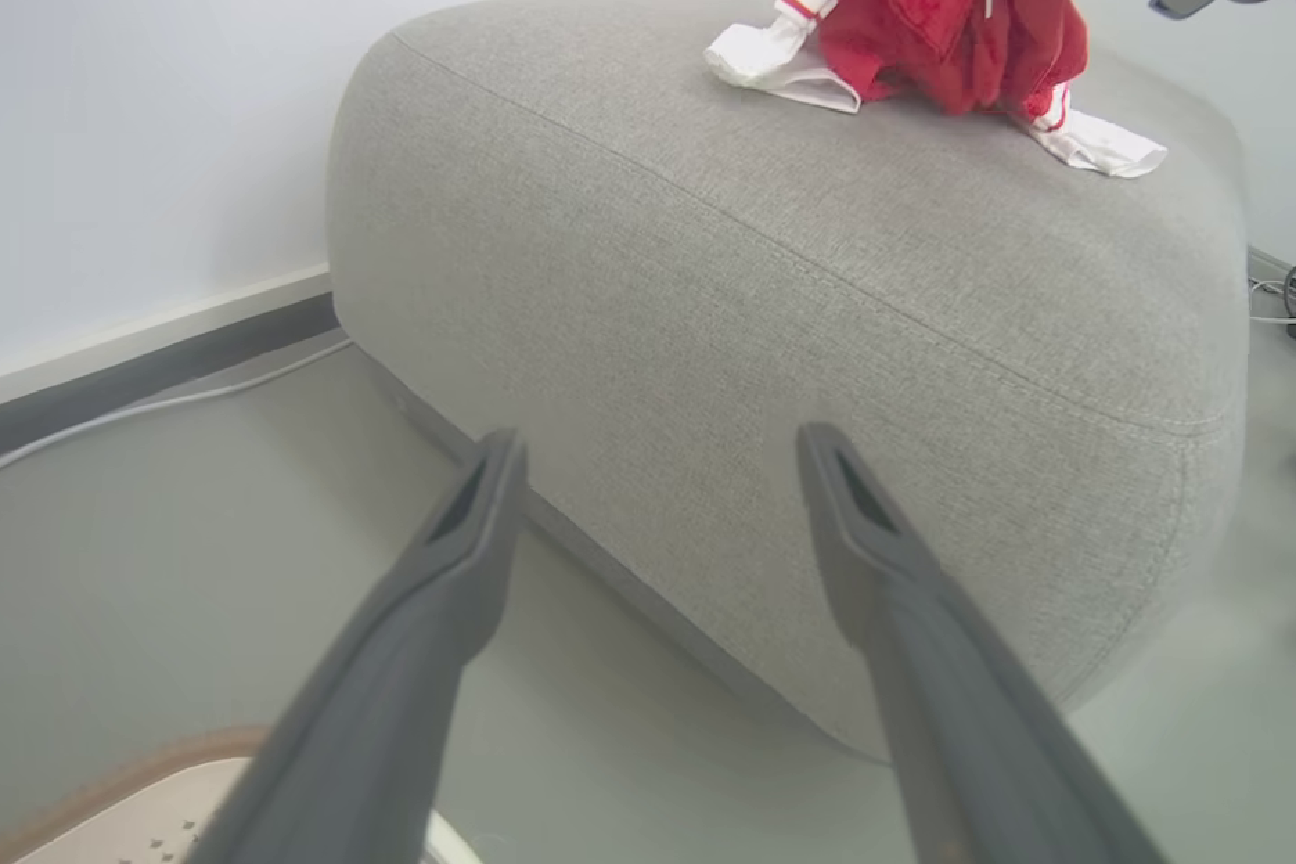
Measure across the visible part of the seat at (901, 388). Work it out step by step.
Physical span ≈ 54.6 cm
Opposite edges: (332, 283), (1243, 451)
Span in pixels = √((1243 − 332)² + (451 − 283)²) = 926 px
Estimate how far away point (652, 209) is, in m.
0.33
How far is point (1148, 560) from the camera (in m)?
0.27
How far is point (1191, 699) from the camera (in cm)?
58.1
